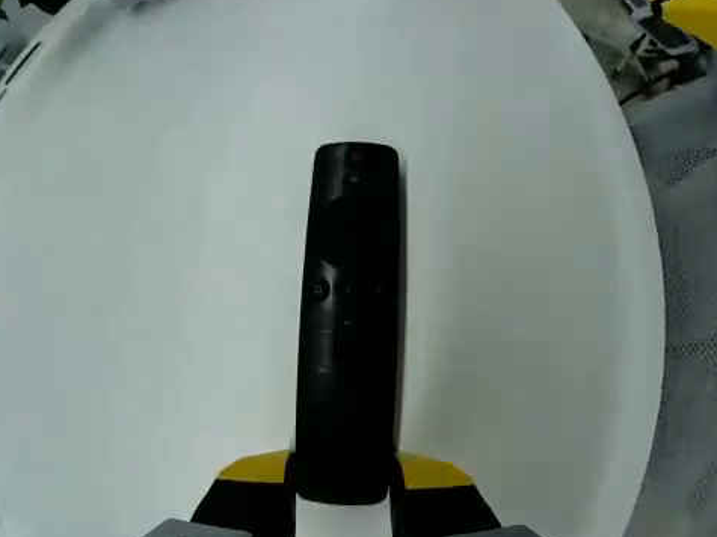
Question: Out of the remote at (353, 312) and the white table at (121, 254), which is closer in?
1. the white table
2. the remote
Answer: 2

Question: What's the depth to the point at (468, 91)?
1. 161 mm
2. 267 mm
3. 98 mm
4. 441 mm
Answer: 1

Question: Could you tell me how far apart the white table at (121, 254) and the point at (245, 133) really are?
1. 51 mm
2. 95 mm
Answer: 2

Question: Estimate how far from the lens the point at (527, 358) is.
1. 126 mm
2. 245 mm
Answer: 1

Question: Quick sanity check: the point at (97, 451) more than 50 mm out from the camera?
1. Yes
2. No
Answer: 1

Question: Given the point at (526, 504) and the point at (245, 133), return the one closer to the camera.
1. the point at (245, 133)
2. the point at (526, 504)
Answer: 2

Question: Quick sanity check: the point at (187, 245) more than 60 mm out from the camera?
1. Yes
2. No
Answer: 1

